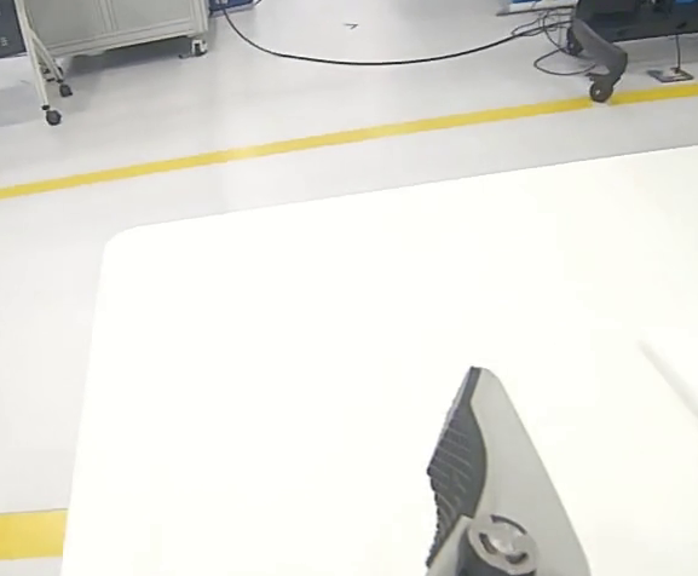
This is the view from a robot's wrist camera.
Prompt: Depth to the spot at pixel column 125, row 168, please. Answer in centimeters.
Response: 228.3 centimeters

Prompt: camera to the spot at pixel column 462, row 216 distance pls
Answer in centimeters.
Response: 51.0 centimeters

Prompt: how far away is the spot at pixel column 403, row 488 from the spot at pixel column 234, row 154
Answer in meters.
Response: 2.170 meters

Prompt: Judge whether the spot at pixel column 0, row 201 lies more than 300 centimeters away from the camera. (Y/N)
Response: N

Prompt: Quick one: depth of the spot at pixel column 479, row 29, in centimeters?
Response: 326.2 centimeters

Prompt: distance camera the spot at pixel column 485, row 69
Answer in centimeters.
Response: 286.0 centimeters

